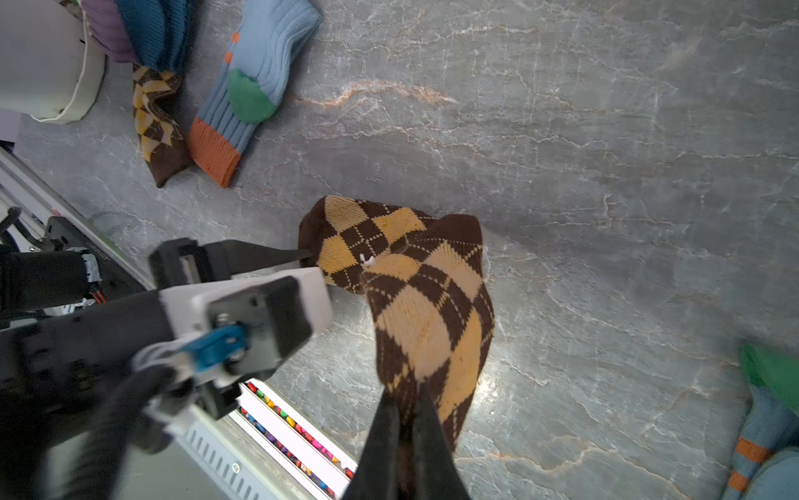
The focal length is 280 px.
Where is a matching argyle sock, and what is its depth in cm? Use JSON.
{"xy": [158, 129], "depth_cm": 29.9}
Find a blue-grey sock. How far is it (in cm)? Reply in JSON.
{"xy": [246, 99], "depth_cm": 26.3}
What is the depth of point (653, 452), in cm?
18.8
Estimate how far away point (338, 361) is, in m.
0.257
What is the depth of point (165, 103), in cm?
31.7
